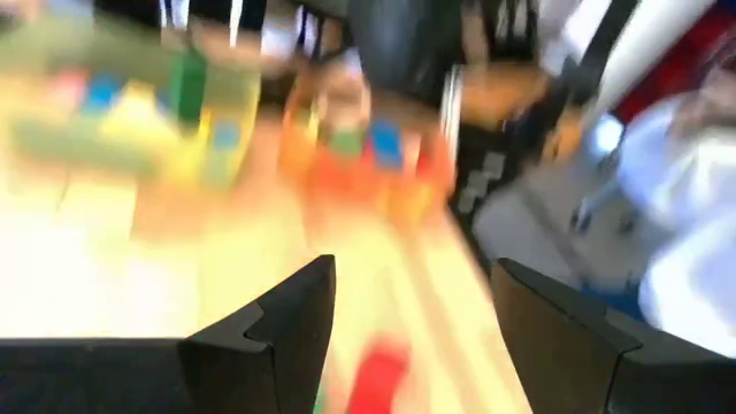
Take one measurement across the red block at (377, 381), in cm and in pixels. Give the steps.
Real span ~ 3.1 cm
Edges: (356, 373), (397, 388)
Apparent span = sqrt((397 - 356)**2 + (388 - 373)**2) = 44 px
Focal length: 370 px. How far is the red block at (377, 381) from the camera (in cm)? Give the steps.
Distance = focal length * real span / apparent span = 370 * 3.1 / 44 = 26.1 cm
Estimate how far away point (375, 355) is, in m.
0.26
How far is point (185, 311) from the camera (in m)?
0.26
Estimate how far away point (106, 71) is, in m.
0.36
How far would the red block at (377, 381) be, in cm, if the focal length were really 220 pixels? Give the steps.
Distance = focal length * real span / apparent span = 220 * 3.1 / 44 = 15.5 cm
